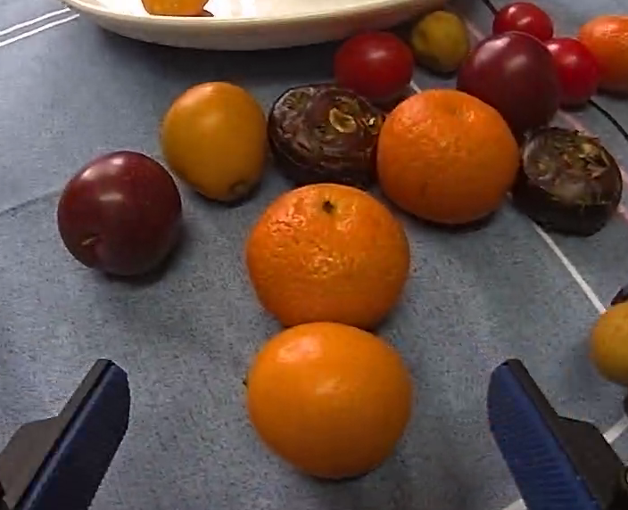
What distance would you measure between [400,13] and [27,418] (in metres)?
0.203

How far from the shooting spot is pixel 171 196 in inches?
6.37

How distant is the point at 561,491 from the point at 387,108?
16.6 cm

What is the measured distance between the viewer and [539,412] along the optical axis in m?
0.092

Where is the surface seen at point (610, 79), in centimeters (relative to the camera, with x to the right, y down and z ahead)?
(13.2, -7.6, 20.9)

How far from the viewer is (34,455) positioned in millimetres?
78

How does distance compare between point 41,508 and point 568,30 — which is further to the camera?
point 568,30

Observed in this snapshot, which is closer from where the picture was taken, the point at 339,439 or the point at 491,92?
the point at 339,439

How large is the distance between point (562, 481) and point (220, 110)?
0.144 metres

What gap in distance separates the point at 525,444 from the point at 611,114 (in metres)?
0.177

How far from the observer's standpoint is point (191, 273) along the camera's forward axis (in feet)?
0.557

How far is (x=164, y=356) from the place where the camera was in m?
0.153

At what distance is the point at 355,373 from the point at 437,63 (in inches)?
5.97

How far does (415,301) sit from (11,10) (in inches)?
11.63

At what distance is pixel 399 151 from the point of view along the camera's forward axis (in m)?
0.160

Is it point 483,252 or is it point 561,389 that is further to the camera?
point 483,252

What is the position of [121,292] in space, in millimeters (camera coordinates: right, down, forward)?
(-61, 12, 166)

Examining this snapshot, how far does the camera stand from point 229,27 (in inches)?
7.61

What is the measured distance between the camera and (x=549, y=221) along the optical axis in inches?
6.71

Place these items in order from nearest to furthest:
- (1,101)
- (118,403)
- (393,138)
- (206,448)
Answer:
(118,403)
(206,448)
(393,138)
(1,101)

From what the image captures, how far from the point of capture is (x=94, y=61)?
23.7cm

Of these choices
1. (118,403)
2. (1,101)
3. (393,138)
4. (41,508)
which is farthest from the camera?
(1,101)

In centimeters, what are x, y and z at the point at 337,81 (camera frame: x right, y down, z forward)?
(0.9, -6.8, 20.9)
